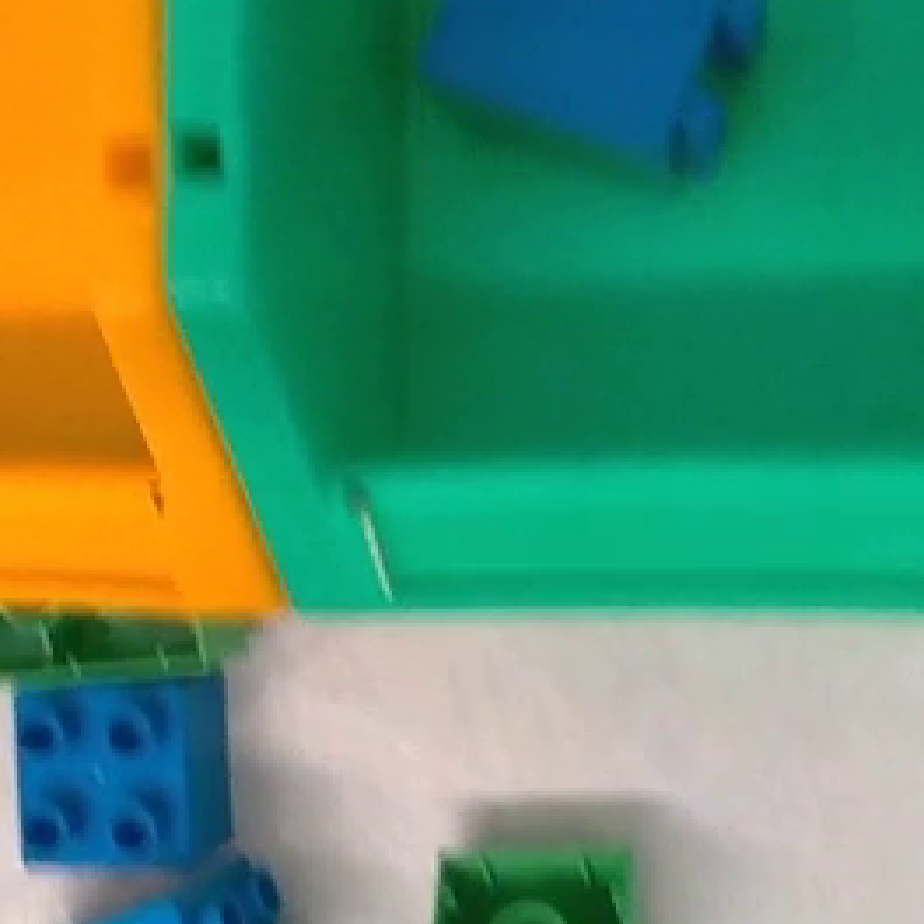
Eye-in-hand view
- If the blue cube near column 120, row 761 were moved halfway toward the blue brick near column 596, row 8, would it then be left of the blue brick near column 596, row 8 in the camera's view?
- Yes.
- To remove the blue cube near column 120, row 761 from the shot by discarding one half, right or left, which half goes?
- Left.
